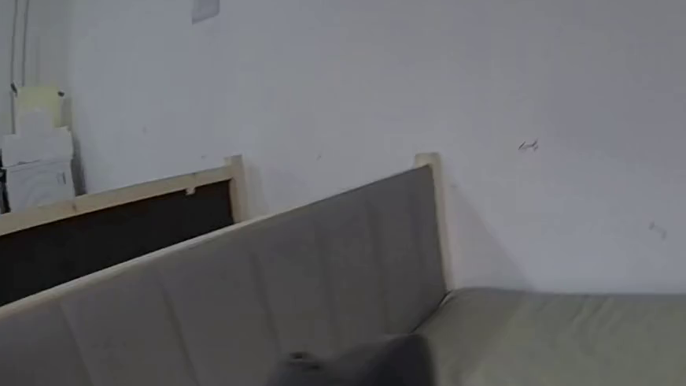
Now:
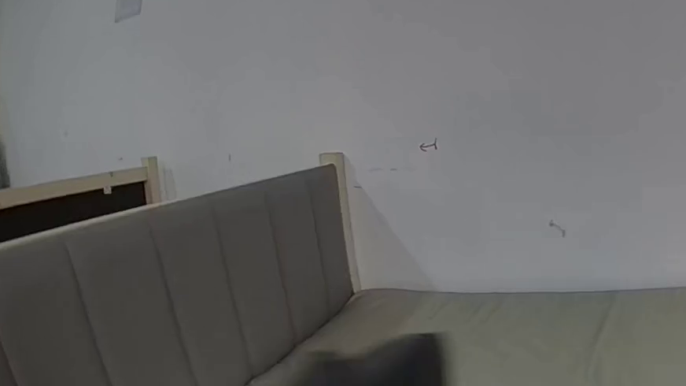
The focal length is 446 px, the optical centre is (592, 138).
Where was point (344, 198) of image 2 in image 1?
[440, 198]
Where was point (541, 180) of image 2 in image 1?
[643, 182]
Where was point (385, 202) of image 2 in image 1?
[482, 201]
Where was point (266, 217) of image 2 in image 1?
[366, 223]
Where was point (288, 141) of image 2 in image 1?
[380, 140]
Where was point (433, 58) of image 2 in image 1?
[531, 57]
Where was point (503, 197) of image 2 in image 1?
[604, 198]
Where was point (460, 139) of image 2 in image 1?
[560, 140]
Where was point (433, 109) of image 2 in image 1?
[533, 109]
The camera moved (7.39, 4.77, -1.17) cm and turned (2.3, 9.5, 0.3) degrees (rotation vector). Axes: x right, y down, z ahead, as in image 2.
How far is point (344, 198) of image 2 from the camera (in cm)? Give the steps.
Match in image 1: (440, 198)
Lens distortion: too large to triangulate
Depth: about 110.7 cm
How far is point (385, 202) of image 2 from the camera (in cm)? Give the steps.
Match in image 1: (482, 201)
Lens distortion: too large to triangulate
Depth: about 113.1 cm
